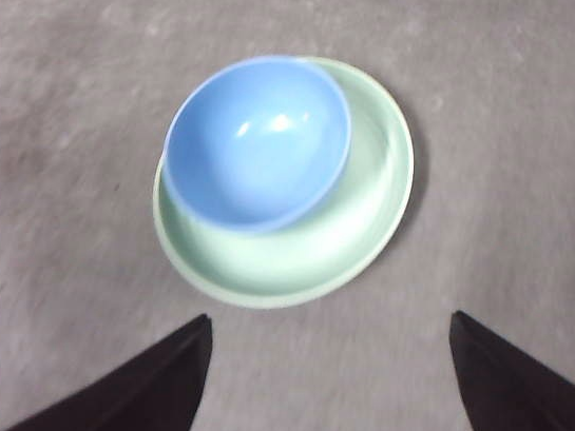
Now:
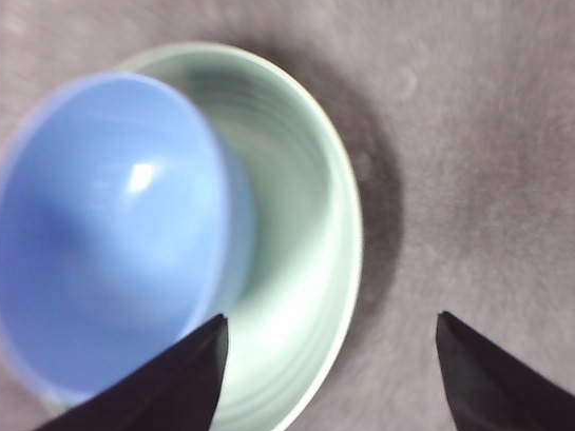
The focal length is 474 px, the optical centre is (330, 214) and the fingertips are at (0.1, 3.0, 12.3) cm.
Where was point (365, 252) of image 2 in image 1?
[410, 194]
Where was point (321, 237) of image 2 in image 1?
[375, 181]
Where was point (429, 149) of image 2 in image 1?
[448, 139]
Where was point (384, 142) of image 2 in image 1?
[420, 133]
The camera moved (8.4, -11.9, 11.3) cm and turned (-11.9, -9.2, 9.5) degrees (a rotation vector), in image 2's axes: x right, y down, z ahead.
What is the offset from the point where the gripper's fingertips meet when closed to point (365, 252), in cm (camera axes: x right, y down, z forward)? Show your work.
Match in image 1: (410, 194)
Lens distortion: small
Corrected for the turn = (410, 194) rotated by (11.9, 9.2, -9.5) degrees = (482, 69)
Disparity in y = 69 − 252 = -183 px
Pixels from centre = 69 − 214 = -145 px
Depth = (focal length × move down − pixels from centre × move ahead) ÷ disparity = (474 × (-11.9) − (-145) × 11.3) ÷ (-183) = (-5640.6 − (-1638.5)) ÷ (-183) = -4002.1 ÷ (-183) = 21.9 cm
Right of the camera = (x − centre x) × depth ÷ focal length = (365 − 330) × 21.9 ÷ 474 = 1.6 cm
Down from the camera = (y − centre y) × depth ÷ focal length = (252 − 214) × 21.9 ÷ 474 = 1.8 cm
Offset = (right, down, depth) − fingertips = (1.6, 1.8, 21.9) − (0.1, 3.0, 12.3) = (1.5, -1.2, 9.6) cm
Between the fingers? no
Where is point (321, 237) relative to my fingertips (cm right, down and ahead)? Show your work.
Match in image 1: (375, 181)
Lens distortion: small
Corrected for the turn = (375, 181) rotated by (11.9, 9.2, -9.5) degrees = (442, 63)
Disparity in y = 63 − 237 = -174 px
Pixels from centre = 63 − 214 = -151 px
Depth = (focal length × move down − pixels from centre × move ahead) ÷ disparity = (474 × (-11.9) − (-151) × 11.3) ÷ (-174) = (-5640.6 − (-1706.3)) ÷ (-174) = -3934.3 ÷ (-174) = 22.6 cm
Right of the camera = (x − centre x) × depth ÷ focal length = (321 − 330) × 22.6 ÷ 474 = -0.4 cm
Down from the camera = (y − centre y) × depth ÷ focal length = (237 − 214) × 22.6 ÷ 474 = 1.1 cm
Offset = (right, down, depth) − fingertips = (-0.4, 1.1, 22.6) − (0.1, 3.0, 12.3) = (-0.5, -1.9, 10.3) cm
Between the fingers? no
